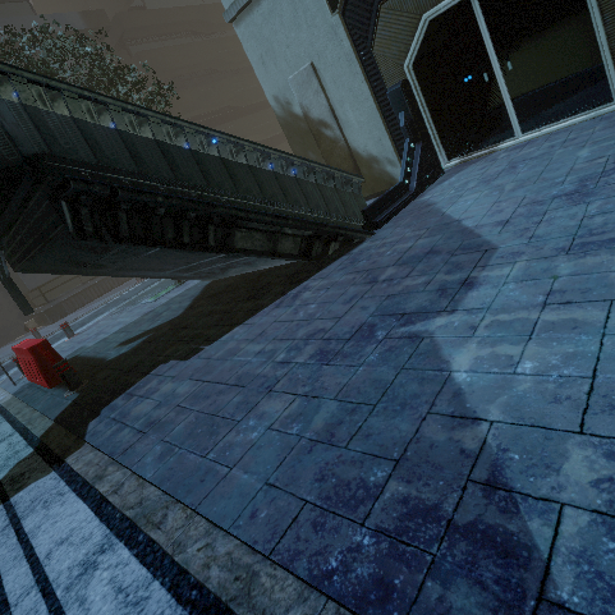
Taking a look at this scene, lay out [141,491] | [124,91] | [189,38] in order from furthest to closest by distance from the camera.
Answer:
1. [189,38]
2. [124,91]
3. [141,491]

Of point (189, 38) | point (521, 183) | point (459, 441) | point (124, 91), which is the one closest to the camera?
point (459, 441)

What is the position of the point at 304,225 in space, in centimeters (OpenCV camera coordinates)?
(-5, -129, 621)

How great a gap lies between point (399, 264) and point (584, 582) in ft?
13.5

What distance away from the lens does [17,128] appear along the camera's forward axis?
13.6ft

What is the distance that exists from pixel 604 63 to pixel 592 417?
312 inches

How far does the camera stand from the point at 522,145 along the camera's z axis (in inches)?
327

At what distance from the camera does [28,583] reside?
3.15m

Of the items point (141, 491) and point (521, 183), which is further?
point (521, 183)

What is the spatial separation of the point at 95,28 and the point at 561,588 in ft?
102

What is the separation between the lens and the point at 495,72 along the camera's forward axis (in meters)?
8.08

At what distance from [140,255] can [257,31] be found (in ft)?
26.0

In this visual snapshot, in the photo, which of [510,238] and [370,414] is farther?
[510,238]

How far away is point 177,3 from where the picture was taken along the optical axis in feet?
93.4

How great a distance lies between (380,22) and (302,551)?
10186mm

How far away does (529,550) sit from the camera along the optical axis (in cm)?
178

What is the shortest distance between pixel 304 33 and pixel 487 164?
5786 mm

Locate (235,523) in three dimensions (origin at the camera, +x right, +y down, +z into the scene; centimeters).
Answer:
(-45, 132, 265)

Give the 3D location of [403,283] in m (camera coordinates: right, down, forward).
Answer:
(1.10, -0.31, 4.78)

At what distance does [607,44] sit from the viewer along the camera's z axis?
686cm

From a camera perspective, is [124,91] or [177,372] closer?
[177,372]

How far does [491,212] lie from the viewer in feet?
18.1

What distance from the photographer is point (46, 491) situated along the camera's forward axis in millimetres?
4359
